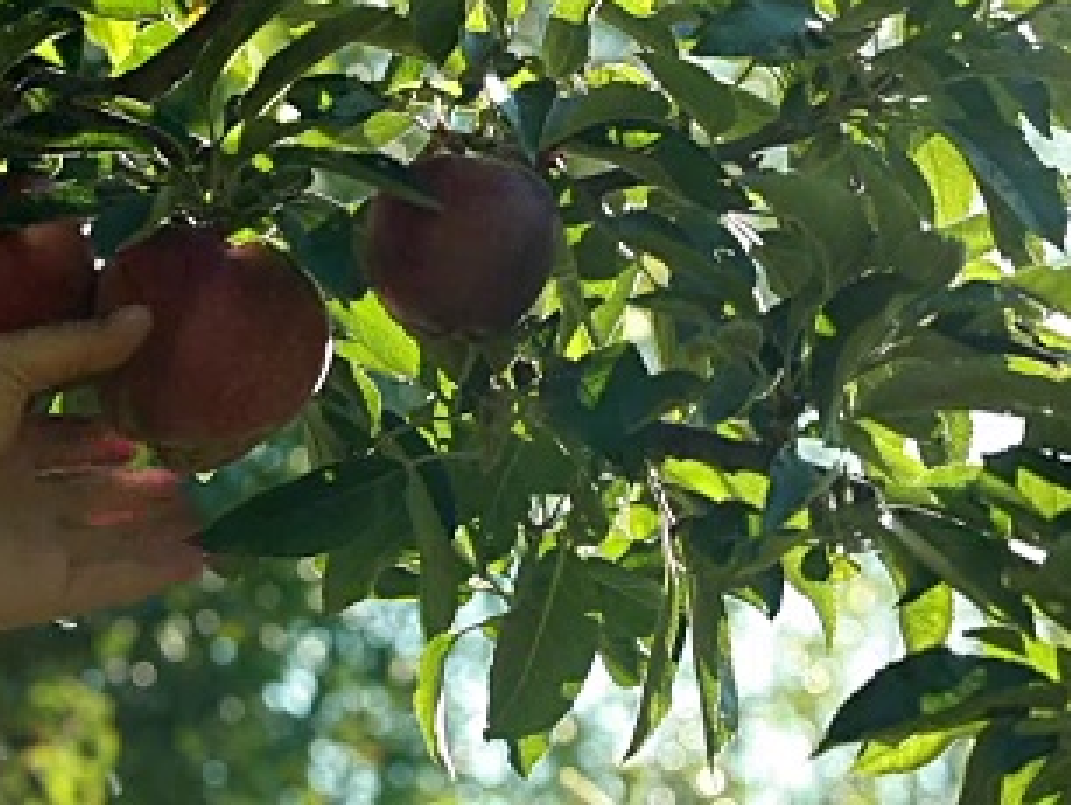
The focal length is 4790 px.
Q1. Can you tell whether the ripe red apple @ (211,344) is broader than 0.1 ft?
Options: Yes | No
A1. Yes

